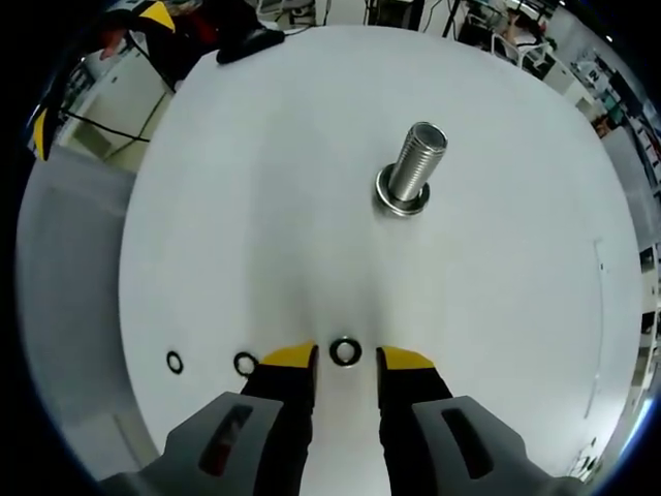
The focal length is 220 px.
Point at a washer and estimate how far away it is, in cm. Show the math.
Pixel: (345, 350)
Edges: (329, 352), (362, 352)
Span in pixels = 362 - 329 = 33 px
Physical span ≈ 1.9 cm
Distance from the camera = focal length * physical span / span in pixels = 220 * 1.9 / 33 = 12.7 cm
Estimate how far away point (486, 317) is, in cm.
12.6
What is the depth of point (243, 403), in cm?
5.4
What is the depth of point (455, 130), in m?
0.16
